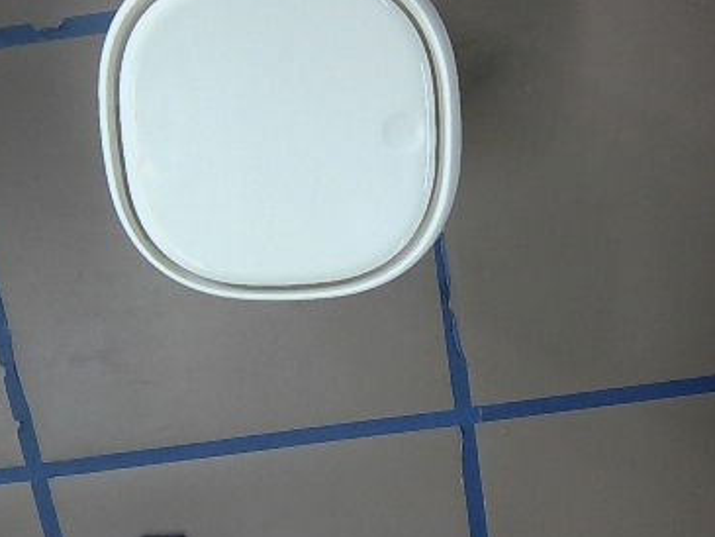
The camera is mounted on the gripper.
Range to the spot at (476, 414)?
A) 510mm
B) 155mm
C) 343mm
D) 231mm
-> A
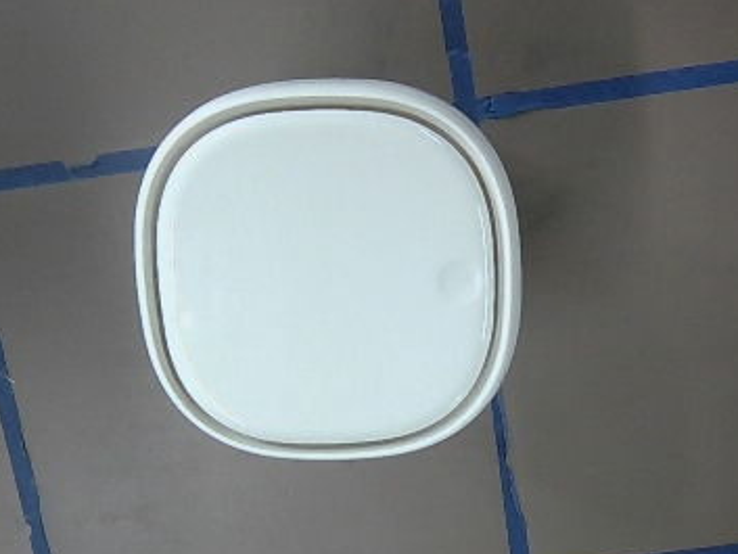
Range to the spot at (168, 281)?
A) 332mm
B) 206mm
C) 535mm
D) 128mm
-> A
